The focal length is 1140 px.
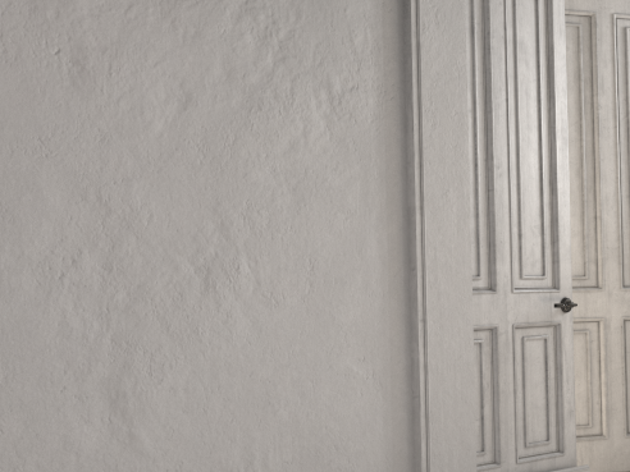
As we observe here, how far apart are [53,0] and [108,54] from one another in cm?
27

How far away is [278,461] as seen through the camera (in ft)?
15.3

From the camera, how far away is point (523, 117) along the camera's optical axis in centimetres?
577

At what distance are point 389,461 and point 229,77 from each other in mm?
1817

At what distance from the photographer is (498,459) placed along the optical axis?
550 centimetres

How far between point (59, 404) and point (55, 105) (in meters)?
1.06

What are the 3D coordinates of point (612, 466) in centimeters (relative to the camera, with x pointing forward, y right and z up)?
(637, 171, -133)

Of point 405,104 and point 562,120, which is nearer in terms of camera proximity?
point 405,104

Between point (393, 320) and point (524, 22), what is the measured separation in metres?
1.80

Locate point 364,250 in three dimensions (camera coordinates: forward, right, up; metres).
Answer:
(5.01, 0.22, -0.06)

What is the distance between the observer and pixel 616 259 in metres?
6.45

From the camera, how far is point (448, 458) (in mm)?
5256

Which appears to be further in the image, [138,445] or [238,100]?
[238,100]

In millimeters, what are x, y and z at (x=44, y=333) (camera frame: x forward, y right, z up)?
(4078, -940, -342)

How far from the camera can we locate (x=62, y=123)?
4.17 meters

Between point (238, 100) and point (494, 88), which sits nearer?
point (238, 100)

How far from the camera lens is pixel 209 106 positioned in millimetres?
4551

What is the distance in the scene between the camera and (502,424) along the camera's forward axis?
552cm

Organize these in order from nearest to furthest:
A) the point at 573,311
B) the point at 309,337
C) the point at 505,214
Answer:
1. the point at 309,337
2. the point at 505,214
3. the point at 573,311

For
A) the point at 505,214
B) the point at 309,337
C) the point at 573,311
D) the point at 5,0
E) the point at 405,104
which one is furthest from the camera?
the point at 573,311

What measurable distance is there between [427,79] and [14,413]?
7.96 ft

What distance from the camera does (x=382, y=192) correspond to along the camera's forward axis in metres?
5.09

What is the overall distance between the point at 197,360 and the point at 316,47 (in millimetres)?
1439
